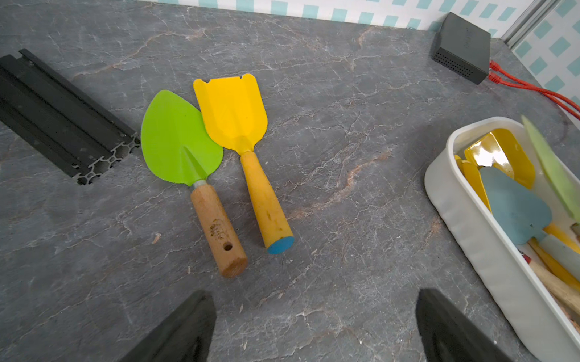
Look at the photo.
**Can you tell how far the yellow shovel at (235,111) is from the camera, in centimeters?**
28.8 centimeters

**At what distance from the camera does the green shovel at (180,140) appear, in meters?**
0.266 meters

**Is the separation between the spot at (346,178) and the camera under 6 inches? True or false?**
False

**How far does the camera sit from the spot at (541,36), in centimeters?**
51.8 centimeters

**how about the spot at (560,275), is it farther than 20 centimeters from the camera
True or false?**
True

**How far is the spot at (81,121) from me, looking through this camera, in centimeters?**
24.1 centimeters

